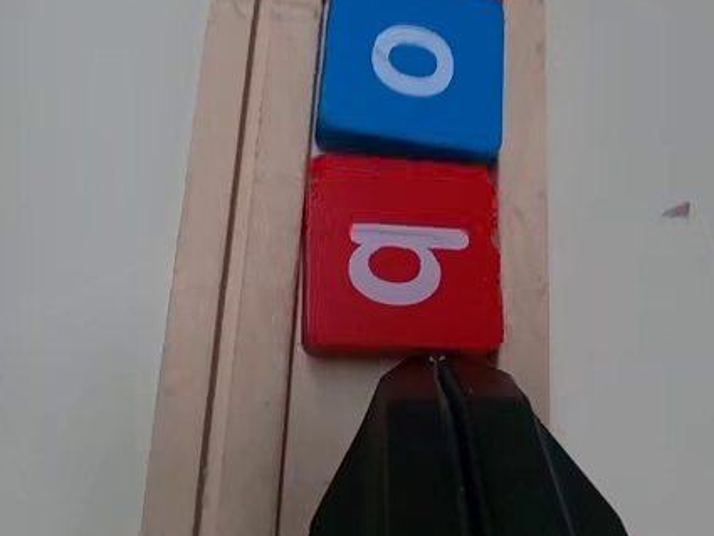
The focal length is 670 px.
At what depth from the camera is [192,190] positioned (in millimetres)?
107

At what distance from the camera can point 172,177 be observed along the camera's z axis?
0.385ft

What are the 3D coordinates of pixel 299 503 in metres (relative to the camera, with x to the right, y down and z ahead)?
(-0.008, 0.033, 0.092)

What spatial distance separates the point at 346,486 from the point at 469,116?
61 mm

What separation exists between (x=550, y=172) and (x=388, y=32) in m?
0.042

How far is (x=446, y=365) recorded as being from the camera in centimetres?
9.2

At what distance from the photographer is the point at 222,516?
0.296 feet

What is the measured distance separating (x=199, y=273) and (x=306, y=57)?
0.137ft

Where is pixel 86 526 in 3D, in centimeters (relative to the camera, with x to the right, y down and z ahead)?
(-4.1, 3.9, 9.9)

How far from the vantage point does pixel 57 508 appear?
0.099m

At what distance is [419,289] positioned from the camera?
0.101m

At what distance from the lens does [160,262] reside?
0.370ft

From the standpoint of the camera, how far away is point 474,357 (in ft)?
0.322

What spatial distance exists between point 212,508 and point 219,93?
66 mm

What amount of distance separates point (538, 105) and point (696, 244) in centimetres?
4.1

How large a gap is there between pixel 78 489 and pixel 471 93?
0.087m

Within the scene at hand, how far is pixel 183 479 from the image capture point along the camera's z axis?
91mm

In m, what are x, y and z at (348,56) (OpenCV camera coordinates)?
(-0.001, -0.032, 0.105)
